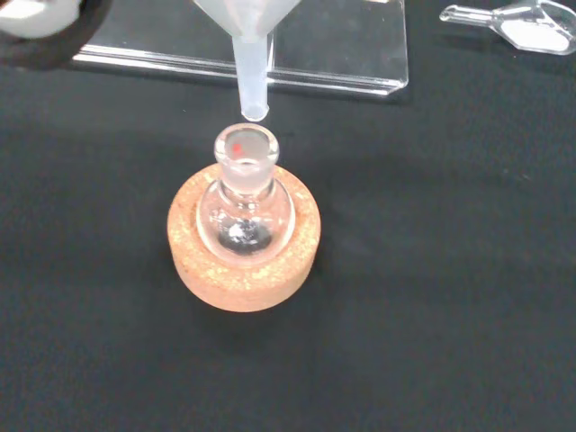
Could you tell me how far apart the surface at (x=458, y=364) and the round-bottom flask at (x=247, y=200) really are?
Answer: About 14.0 cm
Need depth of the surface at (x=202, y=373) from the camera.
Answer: About 27.0 cm
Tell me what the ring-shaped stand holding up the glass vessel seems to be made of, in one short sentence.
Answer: It seems to be made of cork.
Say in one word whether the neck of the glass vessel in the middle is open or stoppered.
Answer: Open
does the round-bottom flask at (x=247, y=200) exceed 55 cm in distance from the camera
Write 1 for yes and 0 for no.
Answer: 0
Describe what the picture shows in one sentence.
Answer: A small round-bottom glass flask sits in a cork ring on a dark surface, with a translucent funnel above its neck, a clear plate behind it and another piece of glassware at the upper right.
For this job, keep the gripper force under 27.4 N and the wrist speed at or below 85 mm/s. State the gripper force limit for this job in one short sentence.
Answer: The gripper force must stay under 27.4 N.
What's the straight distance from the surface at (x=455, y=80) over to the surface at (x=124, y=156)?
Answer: About 22.8 cm
